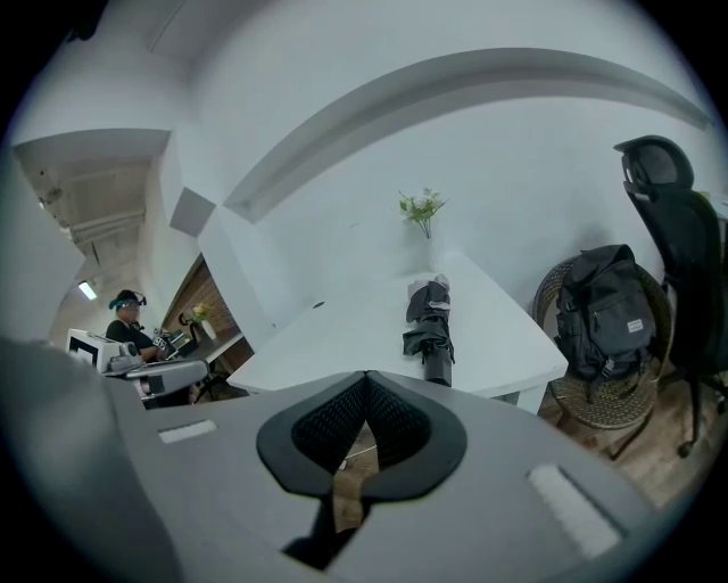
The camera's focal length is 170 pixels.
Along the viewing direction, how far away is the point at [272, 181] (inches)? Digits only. 28.9
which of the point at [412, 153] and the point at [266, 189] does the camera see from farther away point at [266, 189]
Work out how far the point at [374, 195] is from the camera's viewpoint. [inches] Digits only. 25.4
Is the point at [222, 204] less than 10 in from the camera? no
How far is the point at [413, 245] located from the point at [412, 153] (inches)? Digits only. 14.3
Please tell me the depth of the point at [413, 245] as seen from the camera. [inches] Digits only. 26.8
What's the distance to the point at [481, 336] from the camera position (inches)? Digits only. 9.5
